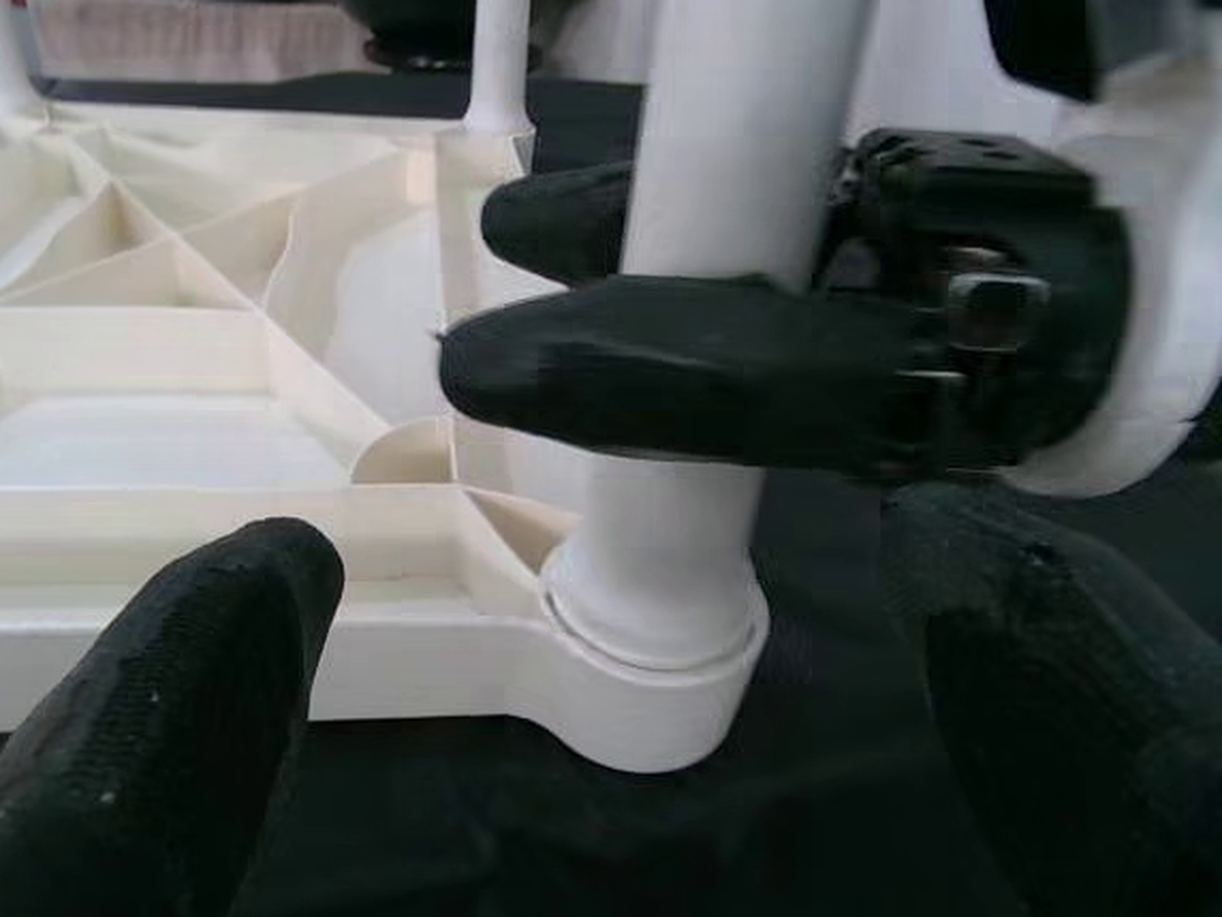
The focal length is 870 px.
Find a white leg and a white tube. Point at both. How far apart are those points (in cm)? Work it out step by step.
White leg: at (498, 112), depth ~ 58.9 cm
White tube: at (763, 7), depth ~ 12.9 cm
Offset in the image plane ~ 18.0 cm
Depth offset = 58.9 - 12.9 = 46.0 cm
Total distance = sqrt(offset in the image plane**2 + depth offset**2) = sqrt(18.0**2 + 46.0**2) = 49.4 cm
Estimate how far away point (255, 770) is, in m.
0.071
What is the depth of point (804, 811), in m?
0.188
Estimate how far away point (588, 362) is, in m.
0.117
